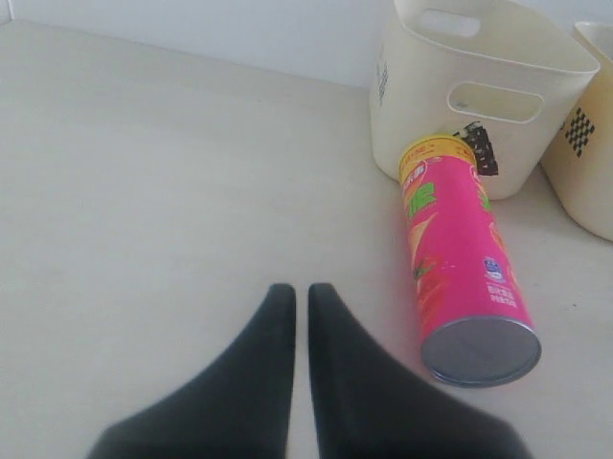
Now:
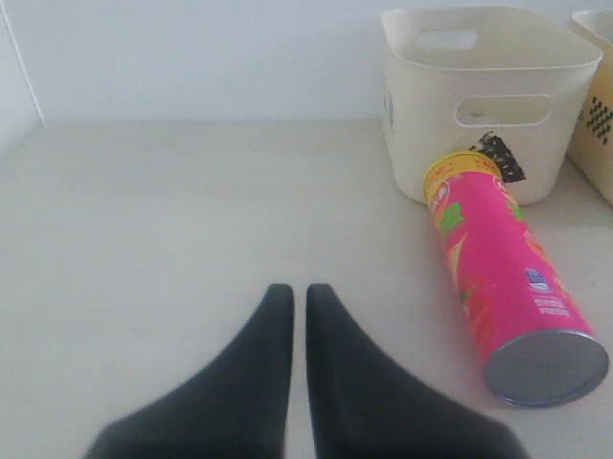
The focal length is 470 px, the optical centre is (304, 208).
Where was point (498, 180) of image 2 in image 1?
[474, 169]
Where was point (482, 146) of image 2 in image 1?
[465, 134]
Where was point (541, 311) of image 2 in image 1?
[492, 298]
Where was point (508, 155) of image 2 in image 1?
[487, 148]
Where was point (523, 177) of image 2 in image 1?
[496, 172]
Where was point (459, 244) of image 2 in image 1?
[425, 223]
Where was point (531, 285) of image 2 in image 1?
[487, 272]
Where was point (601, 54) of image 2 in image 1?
[598, 66]
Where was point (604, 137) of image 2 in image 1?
[580, 149]
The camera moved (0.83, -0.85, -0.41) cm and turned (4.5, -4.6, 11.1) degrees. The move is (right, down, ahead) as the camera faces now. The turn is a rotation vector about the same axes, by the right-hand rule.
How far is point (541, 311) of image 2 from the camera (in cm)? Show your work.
Match in image 1: (492, 298)
Lens distortion: small
Corrected for the turn = (492, 298) rotated by (-4.5, 4.6, -11.1) degrees = (559, 297)
Shift in x = 559 - 541 = 18 px
Pixels from centre = 559 - 304 = 255 px
Depth = (focal length × move right - pixels from centre × move ahead) / shift = (470 × 0.83 - 255 × (-0.41)) / 18 = (390.1 - (-104.55)) / 18 = 494.65 / 18 = 27.5 cm
